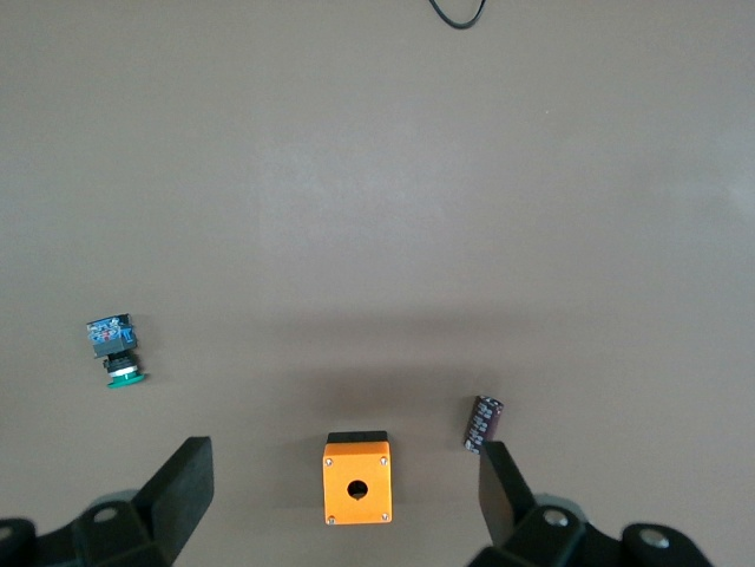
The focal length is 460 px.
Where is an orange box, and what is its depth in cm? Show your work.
Pixel: (355, 477)
Endpoints: (323, 479), (392, 477)
Apparent span = √((392 − 323)² + (479 − 477)²) = 69 px
Physical span ≈ 7.3 cm
Distance = focal length × physical span ÷ apparent span = 460 × 7.3 ÷ 69 = 48.7 cm
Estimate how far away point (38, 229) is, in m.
0.510
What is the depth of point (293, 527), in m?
0.556
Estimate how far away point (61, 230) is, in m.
0.511
